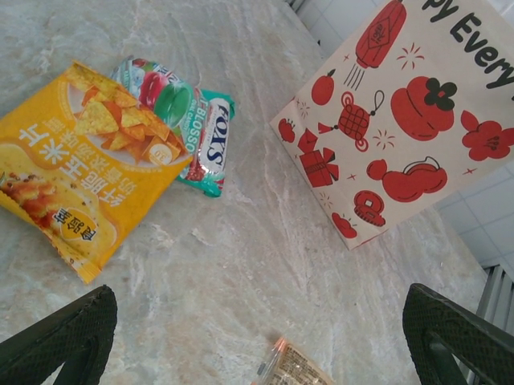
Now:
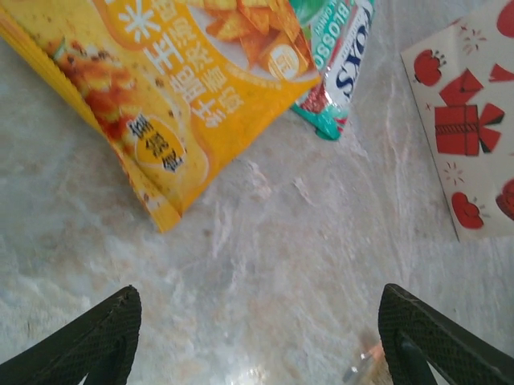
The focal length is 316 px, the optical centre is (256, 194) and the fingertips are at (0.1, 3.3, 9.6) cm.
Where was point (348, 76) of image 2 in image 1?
[215, 151]
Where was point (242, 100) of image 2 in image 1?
[135, 184]
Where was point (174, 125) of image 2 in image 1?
[87, 210]
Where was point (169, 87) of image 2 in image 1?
[81, 187]
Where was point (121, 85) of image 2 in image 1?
[45, 192]
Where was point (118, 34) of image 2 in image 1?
[40, 162]
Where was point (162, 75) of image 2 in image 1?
[75, 181]
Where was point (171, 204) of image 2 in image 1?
[92, 262]
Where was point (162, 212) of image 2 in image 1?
[85, 268]
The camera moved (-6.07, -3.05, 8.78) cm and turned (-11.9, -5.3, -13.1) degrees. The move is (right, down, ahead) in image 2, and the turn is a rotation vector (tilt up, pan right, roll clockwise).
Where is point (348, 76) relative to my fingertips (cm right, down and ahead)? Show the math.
Same point in image 1: (215, 151)
Lens distortion: small
Corrected for the turn = (215, 151) rotated by (11.9, 5.3, 13.1) degrees = (262, 77)
Parallax in x = 262 - 348 = -86 px
Pixels from centre = 262 - 256 = 6 px
Depth = (focal length · move right - pixels from centre · move ahead) / parallax = (316 · (-6.07) - 6 · 8.78) / (-86) = (-1918.12 - 52.68) / (-86) = -1970.8 / (-86) = 22.9 cm
Right of the camera = (x - centre x) · depth / focal length = (348 - 256) · 22.9 / 316 = 6.7 cm
Down from the camera = (y - centre y) · depth / focal length = (76 - 194) · 22.9 / 316 = -8.6 cm
Offset = (right, down, depth) - fingertips = (6.7, -8.6, 22.9) - (0.1, 3.3, 9.6) = (6.6, -11.9, 13.3) cm
If I closed now, would that point be between the fingertips? no
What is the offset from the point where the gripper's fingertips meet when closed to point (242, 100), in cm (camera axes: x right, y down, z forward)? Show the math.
Same point in image 1: (135, 184)
Lens distortion: small
Corrected for the turn = (135, 184) rotated by (11.9, 5.3, 13.1) degrees = (176, 94)
Parallax in x = 176 - 242 = -66 px
Pixels from centre = 176 - 256 = -80 px
Depth = (focal length · move right - pixels from centre · move ahead) / parallax = (316 · (-6.07) - (-80) · 8.78) / (-66) = (-1918.12 - (-702.4)) / (-66) = -1215.72 / (-66) = 18.4 cm
Right of the camera = (x - centre x) · depth / focal length = (242 - 256) · 18.4 / 316 = -0.8 cm
Down from the camera = (y - centre y) · depth / focal length = (100 - 194) · 18.4 / 316 = -5.5 cm
Offset = (right, down, depth) - fingertips = (-0.8, -5.5, 18.4) - (0.1, 3.3, 9.6) = (-0.9, -8.8, 8.8) cm
If I closed now, would that point be between the fingertips? no
